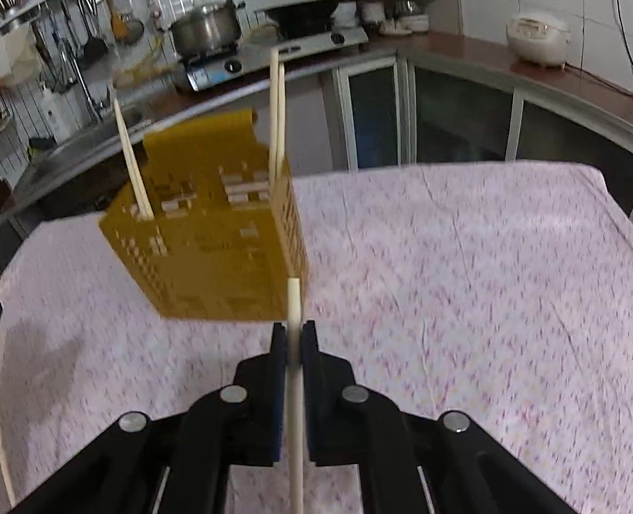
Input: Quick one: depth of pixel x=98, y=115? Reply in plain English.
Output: From the viewpoint of this photo, pixel x=98, y=115 is 990 millimeters away.
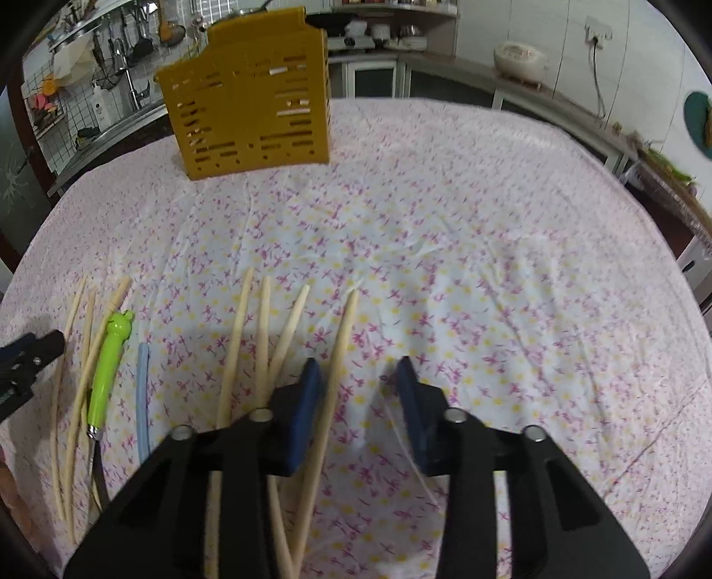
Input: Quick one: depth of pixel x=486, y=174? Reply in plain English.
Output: From the viewpoint of this photo, pixel x=486, y=174 is 231 millimeters away.
